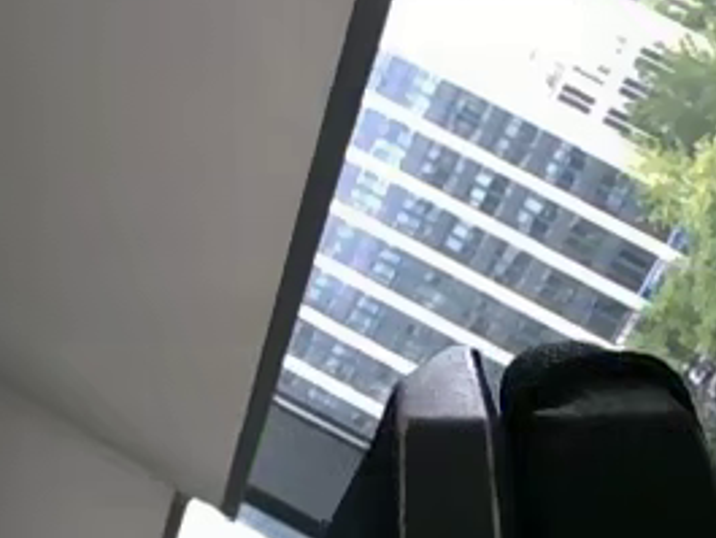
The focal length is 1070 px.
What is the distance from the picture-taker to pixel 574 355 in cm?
8.1

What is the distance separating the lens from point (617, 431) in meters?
0.07

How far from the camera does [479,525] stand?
0.212 feet

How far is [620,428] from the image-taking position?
2.95 inches

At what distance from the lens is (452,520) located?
0.213 ft

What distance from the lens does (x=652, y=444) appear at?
0.238 feet

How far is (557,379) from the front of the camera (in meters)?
0.08

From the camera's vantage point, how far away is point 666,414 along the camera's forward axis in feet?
0.24
